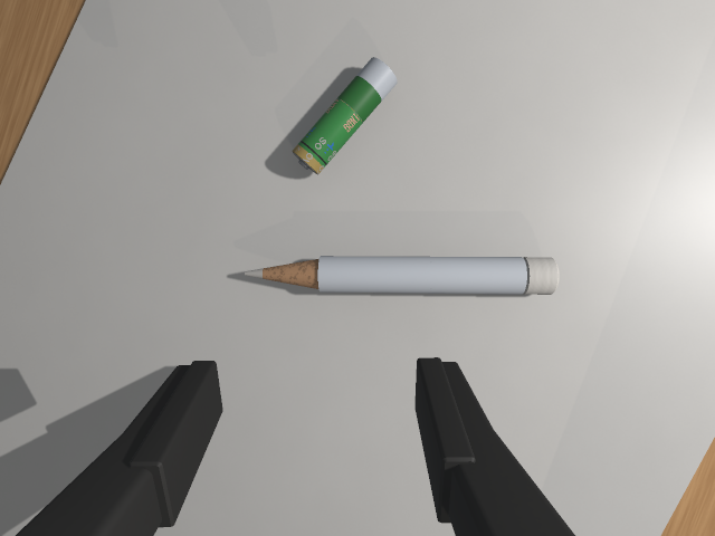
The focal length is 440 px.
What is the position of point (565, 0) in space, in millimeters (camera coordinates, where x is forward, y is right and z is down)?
(184, 86, -111)

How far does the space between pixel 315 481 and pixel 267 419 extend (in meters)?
0.034

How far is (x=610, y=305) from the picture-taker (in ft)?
0.606

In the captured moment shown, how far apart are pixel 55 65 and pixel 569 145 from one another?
0.227 meters

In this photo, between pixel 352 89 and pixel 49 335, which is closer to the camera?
pixel 352 89

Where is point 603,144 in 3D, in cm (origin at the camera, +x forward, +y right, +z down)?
(18.4, 10.2, -5.1)

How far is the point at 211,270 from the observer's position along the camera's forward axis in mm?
194

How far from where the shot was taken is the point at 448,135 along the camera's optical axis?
0.187 metres

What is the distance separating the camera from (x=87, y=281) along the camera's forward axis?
0.646 feet

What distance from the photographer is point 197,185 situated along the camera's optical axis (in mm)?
193

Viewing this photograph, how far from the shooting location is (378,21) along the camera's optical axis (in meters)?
0.188

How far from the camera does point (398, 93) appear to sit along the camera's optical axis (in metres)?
0.188

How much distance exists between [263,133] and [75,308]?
0.114 metres

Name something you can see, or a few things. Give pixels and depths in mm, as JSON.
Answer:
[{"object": "marker", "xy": [420, 275], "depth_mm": 174}, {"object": "battery", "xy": [345, 115], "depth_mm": 175}]

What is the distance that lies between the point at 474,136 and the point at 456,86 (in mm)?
22

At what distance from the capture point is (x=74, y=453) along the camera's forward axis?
19.8cm
